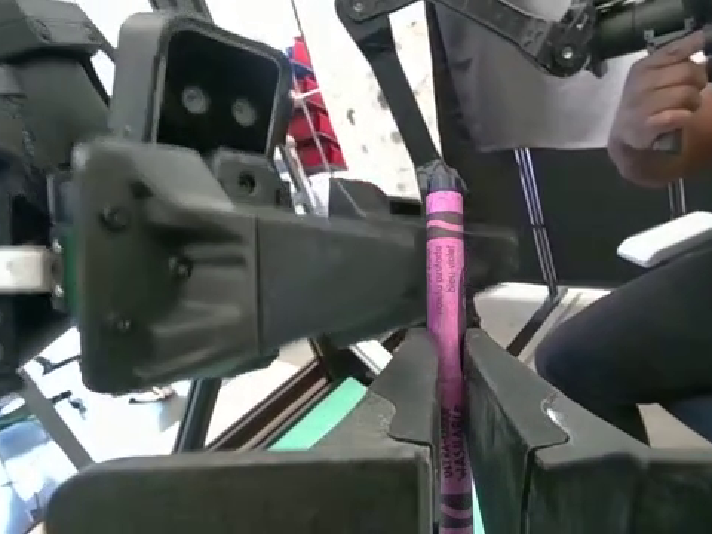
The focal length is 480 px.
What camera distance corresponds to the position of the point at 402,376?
80 mm

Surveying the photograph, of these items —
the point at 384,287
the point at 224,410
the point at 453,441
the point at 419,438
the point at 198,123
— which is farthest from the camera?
the point at 224,410

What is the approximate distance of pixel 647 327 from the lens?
576 mm

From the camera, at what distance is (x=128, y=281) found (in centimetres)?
12.9

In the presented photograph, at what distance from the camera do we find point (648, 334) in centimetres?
57.2

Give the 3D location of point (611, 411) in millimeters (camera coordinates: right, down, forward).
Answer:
(344, 195, 608)

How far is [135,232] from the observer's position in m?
0.129

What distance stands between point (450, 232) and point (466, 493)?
55mm

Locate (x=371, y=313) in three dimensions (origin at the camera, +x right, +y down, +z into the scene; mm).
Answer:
(4, 12, 122)

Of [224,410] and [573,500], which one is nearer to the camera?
[573,500]

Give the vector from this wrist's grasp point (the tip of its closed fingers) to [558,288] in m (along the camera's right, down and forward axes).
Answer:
(0.786, 0.065, 1.733)

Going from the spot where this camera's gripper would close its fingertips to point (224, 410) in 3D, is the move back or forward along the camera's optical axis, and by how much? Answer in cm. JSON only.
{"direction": "forward", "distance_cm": 41.0}

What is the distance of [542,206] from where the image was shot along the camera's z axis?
1.747m

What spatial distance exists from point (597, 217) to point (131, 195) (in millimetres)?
1776

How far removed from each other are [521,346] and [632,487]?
1.712 metres

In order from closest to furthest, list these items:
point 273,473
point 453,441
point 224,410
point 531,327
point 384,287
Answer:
point 273,473 → point 453,441 → point 384,287 → point 224,410 → point 531,327

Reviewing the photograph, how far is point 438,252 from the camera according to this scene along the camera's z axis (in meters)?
0.109

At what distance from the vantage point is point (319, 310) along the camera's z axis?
127 mm

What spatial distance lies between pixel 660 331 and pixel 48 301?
0.634 meters

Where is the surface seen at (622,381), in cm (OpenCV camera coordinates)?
(34.9, 15.1, 59.2)

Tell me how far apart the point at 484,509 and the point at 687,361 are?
60.4 cm

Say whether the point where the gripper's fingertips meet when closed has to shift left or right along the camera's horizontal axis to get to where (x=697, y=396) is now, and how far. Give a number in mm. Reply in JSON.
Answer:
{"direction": "right", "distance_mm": 398}

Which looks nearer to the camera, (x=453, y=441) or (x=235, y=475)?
(x=235, y=475)

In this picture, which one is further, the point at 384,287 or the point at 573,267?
the point at 573,267

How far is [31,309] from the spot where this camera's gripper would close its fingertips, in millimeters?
112

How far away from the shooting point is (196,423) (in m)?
0.407

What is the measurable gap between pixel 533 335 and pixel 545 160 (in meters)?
0.633
